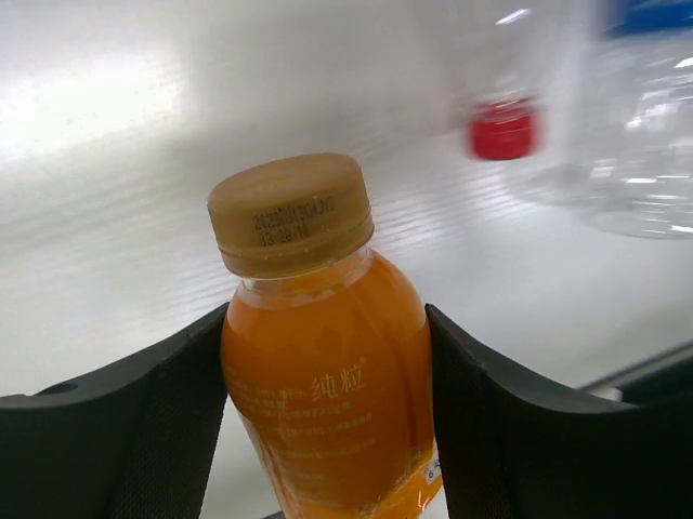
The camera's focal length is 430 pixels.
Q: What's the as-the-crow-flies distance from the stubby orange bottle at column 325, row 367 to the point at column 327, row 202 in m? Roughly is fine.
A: 0.04 m
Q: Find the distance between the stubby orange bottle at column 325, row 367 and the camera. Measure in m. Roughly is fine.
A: 0.11 m
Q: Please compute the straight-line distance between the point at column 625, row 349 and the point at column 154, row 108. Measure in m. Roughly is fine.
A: 0.36 m
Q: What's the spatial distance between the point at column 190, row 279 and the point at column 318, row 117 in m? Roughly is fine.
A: 0.10 m
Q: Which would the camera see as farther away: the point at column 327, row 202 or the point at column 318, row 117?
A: the point at column 318, row 117
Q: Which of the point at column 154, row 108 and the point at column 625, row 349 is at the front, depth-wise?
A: the point at column 154, row 108
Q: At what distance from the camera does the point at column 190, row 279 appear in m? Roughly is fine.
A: 0.21 m
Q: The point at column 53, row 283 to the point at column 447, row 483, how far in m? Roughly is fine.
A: 0.19 m
